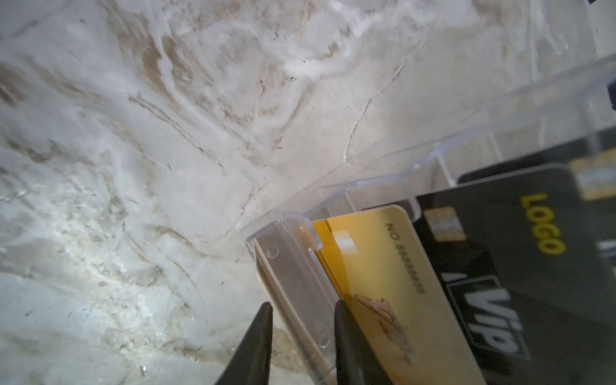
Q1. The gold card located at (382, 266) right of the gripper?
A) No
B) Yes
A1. B

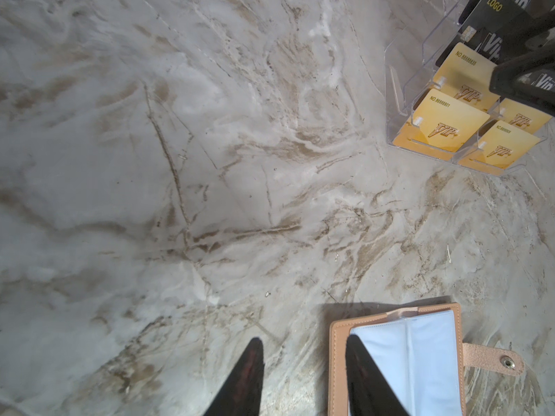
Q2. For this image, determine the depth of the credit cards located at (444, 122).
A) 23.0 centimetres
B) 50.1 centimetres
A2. A

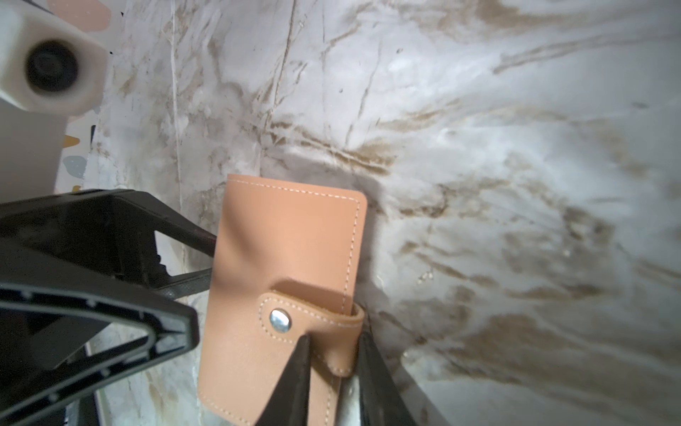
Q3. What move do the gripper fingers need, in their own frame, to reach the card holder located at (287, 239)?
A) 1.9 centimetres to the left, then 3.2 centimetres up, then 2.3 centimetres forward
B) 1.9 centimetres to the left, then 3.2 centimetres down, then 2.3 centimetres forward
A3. A

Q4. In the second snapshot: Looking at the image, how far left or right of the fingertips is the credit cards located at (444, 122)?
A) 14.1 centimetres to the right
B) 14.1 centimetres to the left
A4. A

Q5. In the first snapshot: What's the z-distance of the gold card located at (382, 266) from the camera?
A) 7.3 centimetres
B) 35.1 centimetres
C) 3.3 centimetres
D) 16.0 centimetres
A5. A

